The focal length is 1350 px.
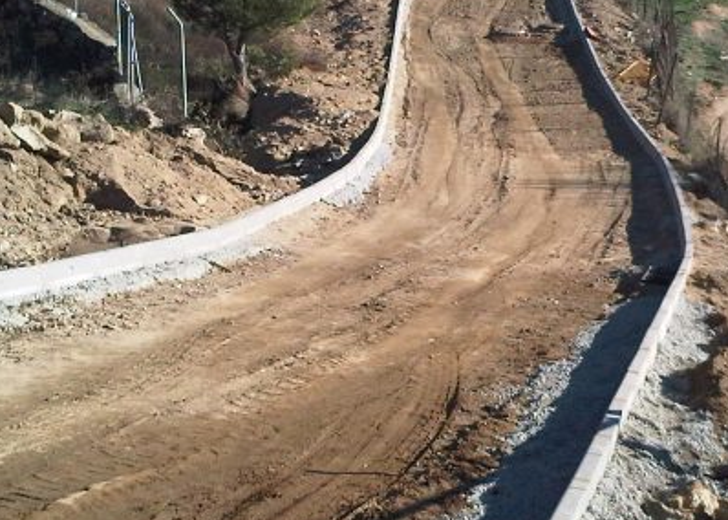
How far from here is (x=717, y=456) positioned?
8.67 metres

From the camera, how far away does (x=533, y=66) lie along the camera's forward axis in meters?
27.6

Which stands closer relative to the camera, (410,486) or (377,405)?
(410,486)

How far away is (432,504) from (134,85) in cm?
1514

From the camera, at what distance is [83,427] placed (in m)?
8.74

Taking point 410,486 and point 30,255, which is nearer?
point 410,486

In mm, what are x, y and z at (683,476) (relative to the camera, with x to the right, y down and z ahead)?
(1955, 1328, 8179)

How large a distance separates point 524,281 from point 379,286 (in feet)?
5.52

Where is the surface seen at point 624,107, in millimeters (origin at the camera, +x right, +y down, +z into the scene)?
(4592, -2692, 23598)

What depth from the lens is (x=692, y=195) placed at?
18.0 m

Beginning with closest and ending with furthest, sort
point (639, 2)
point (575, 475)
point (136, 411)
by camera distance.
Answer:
point (575, 475), point (136, 411), point (639, 2)

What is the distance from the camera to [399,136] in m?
21.6

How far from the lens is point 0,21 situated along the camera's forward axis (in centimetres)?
2982

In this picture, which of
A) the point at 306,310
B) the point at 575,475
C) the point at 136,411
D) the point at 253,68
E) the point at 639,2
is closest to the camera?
the point at 575,475

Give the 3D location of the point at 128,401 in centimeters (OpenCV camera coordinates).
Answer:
(-161, 97, 933)

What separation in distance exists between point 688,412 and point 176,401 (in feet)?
11.7

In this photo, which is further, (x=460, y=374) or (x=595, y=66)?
(x=595, y=66)

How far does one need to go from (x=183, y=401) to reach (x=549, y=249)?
23.6ft

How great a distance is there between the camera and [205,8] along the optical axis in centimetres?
2337

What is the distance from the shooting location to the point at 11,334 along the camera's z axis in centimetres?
1069

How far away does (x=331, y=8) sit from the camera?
3171 cm

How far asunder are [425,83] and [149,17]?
6.61 m

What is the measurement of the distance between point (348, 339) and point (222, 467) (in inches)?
127
